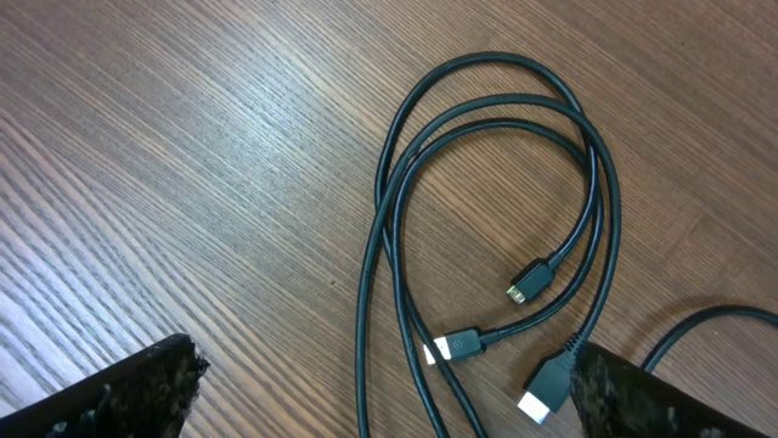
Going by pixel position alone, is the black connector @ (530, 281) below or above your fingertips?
above
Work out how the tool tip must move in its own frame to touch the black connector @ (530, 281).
right by 3.0 inches / down by 2.1 inches / forward by 4.2 inches
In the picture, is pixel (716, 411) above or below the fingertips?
below
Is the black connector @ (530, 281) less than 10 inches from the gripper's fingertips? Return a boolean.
true
